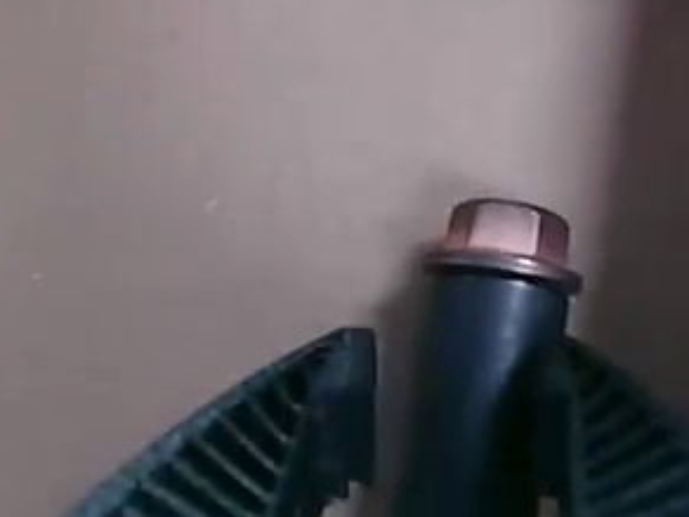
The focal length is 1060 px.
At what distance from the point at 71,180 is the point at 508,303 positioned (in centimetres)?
7.4

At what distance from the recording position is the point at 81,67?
17.1 centimetres

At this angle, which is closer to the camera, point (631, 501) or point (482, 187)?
point (631, 501)

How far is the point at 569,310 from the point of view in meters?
0.15

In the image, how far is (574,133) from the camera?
0.503 feet

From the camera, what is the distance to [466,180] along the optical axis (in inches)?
6.10

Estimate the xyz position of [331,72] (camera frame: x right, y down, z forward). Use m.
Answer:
(-0.002, -0.029, 0.163)

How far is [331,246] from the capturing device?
15.7 centimetres

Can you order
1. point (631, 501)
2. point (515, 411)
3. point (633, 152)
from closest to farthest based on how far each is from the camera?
1. point (631, 501)
2. point (515, 411)
3. point (633, 152)

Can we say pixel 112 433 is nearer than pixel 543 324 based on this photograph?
No

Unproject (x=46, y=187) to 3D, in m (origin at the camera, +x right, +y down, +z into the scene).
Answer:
(-0.045, -0.011, 0.167)

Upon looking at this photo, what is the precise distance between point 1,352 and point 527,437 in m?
0.08

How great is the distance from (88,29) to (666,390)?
10.4 centimetres

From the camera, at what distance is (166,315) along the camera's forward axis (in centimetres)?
15.9

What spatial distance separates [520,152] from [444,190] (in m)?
0.01

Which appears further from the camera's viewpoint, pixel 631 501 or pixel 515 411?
pixel 515 411

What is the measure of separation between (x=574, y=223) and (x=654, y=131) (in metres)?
0.02

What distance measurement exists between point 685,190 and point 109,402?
0.09 meters

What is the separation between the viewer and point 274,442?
0.11 metres

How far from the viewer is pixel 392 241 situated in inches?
6.11

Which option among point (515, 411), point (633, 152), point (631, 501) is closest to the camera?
point (631, 501)

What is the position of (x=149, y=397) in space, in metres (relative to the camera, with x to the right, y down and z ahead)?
(-0.028, 0.020, 0.157)

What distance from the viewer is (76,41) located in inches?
6.75
